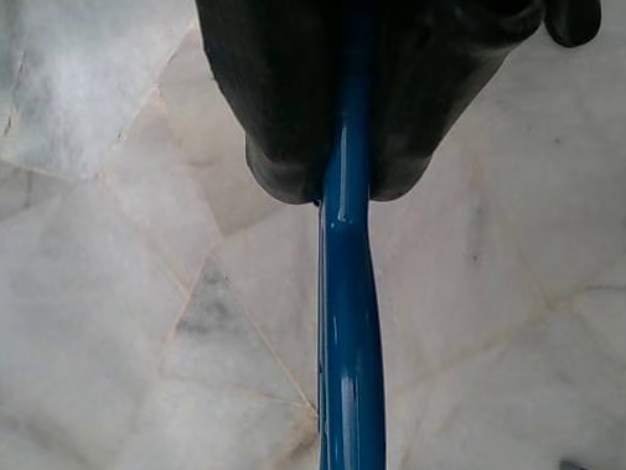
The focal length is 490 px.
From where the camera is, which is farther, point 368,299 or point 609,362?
point 609,362

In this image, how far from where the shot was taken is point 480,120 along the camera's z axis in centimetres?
65.8

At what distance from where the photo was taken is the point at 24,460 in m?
0.74

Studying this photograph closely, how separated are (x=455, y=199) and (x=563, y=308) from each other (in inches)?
8.66

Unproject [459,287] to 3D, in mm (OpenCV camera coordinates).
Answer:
(205, 73, 688)

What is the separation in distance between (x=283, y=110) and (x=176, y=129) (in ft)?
2.09

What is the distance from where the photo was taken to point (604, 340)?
2.275ft

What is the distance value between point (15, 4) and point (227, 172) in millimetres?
347

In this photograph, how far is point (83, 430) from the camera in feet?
2.39

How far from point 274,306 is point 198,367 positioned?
0.461ft

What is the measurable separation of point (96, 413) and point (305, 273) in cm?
37.0

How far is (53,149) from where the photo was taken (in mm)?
673

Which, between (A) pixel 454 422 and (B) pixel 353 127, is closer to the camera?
(B) pixel 353 127

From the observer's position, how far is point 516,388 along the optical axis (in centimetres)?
70.4

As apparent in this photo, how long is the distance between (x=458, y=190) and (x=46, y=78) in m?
0.57

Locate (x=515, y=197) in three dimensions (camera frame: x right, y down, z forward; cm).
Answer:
(27.7, -5.1, 67.2)

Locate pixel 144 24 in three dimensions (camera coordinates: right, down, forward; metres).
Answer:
(-0.221, -0.277, 0.650)

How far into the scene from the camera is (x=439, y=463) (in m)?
0.72

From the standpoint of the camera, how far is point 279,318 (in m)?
0.69

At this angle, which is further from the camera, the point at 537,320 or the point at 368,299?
the point at 537,320

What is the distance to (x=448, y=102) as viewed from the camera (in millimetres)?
67
